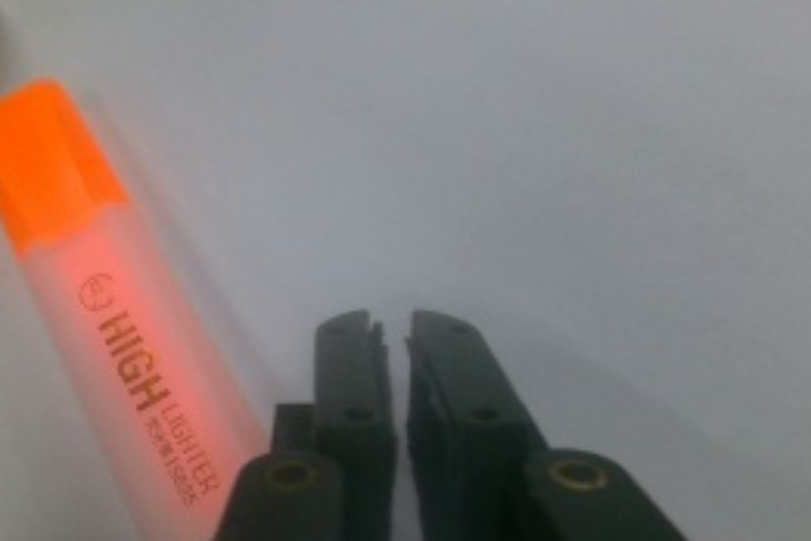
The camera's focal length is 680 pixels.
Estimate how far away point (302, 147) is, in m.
0.15
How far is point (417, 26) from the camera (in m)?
0.16
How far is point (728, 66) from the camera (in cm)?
14.6
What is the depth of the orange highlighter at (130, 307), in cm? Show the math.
Real size ≈ 2.4 cm
Opposite edges: (57, 342), (178, 285)
Size in the image = √((178 - 57)² + (342 - 285)²) = 134 px
Distance = focal length · real size / size in the image = 680 · 2.4 / 134 = 12.2 cm
